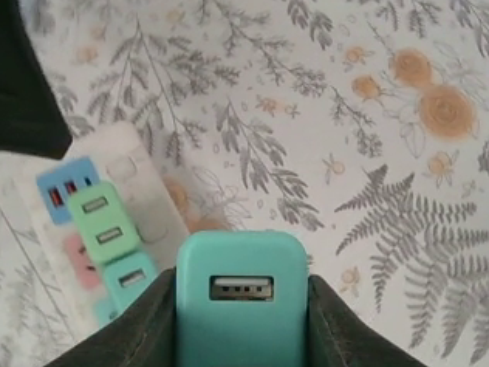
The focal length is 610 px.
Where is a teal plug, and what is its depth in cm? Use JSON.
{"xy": [242, 281], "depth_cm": 12.0}
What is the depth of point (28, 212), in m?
0.35
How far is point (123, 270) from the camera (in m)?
0.29
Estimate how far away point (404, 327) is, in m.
0.37
